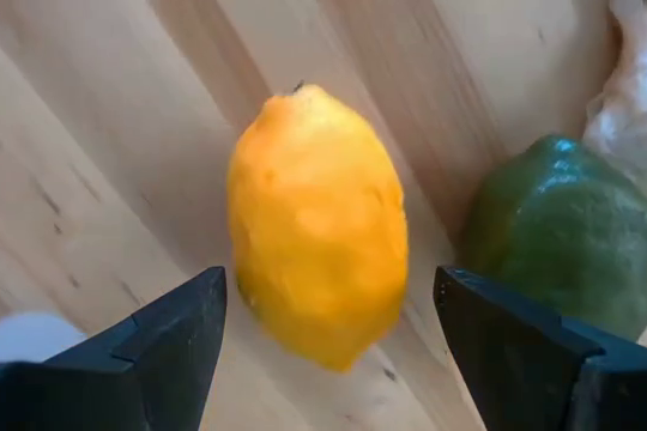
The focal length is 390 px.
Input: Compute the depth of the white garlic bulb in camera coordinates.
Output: About 4.7 inches
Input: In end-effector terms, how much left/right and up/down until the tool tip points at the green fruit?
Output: Right: 2.4 inches, then up: 0.5 inches
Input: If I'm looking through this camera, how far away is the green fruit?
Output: About 4.2 inches
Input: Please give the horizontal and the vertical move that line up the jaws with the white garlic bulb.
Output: Right: 3.6 inches, then up: 1.5 inches
